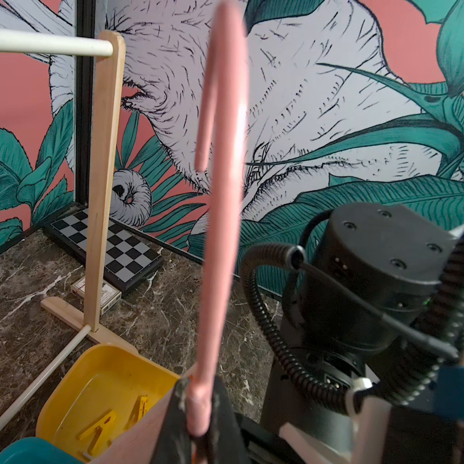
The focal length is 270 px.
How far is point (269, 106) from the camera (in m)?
0.598
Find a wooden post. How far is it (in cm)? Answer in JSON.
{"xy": [106, 107], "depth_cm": 30.7}
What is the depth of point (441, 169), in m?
0.545
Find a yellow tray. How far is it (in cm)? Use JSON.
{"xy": [111, 377], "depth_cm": 46.8}
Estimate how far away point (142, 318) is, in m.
0.583
